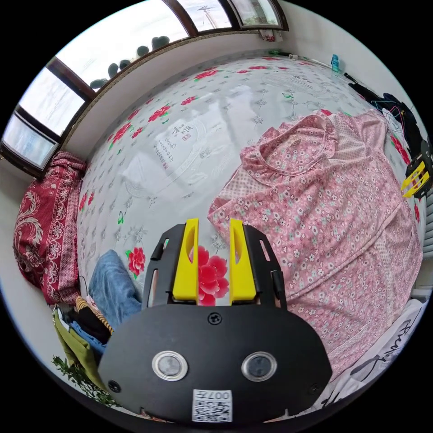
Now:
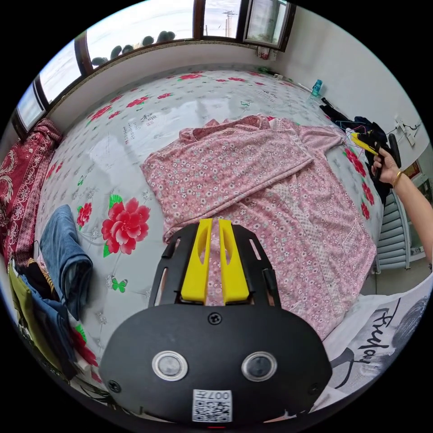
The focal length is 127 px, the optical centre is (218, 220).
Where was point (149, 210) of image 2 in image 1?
[226, 261]
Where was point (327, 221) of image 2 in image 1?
[396, 242]
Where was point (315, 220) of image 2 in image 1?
[389, 244]
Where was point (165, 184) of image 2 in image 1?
hidden
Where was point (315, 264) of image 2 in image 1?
[384, 290]
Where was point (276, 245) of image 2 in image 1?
[359, 282]
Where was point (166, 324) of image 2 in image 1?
on the gripper
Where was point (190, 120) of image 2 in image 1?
[236, 127]
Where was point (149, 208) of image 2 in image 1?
[225, 259]
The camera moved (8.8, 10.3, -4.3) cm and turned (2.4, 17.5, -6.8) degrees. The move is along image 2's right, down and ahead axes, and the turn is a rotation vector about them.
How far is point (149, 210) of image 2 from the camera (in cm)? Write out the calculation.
In image 1: (226, 261)
Lens distortion: too large to triangulate
Depth by eye ~ 25.5 cm
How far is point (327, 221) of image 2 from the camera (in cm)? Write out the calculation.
In image 1: (396, 242)
Lens distortion: too large to triangulate
Depth by eye ~ 25.0 cm
